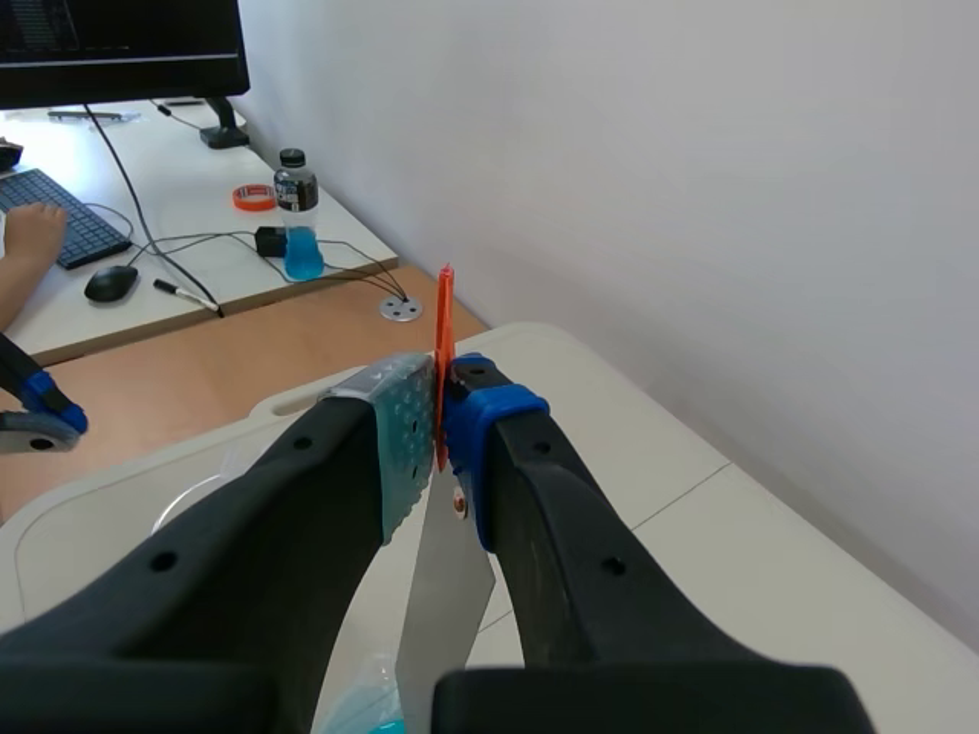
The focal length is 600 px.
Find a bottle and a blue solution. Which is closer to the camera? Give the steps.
Bottle: at (297, 190), depth ~ 96.8 cm
Blue solution: at (303, 260), depth ~ 106.8 cm
Comparison: 96.8 < 106.8
Closer: bottle
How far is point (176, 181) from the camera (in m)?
1.314
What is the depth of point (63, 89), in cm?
112.5
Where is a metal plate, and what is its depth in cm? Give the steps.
Position in the image: (395, 309)
Endpoints: (380, 309), (421, 309)
Size in the image = 421 - 380 = 41 px
True size ~ 7.1 cm
Depth = focal length * true size / size in the image = 600 * 7.1 / 41 = 103.9 cm
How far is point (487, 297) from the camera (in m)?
1.009
